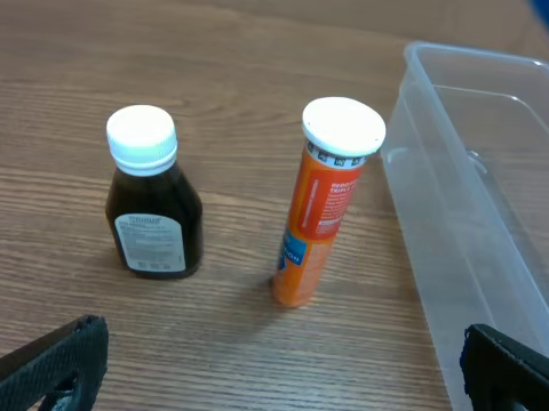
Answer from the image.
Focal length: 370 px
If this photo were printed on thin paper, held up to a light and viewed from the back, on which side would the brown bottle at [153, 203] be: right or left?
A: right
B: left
A
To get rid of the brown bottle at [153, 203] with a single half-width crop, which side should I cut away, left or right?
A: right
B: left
B
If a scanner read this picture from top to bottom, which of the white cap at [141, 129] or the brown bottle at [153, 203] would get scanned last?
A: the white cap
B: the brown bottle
B
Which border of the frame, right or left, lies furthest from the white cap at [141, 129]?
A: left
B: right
B
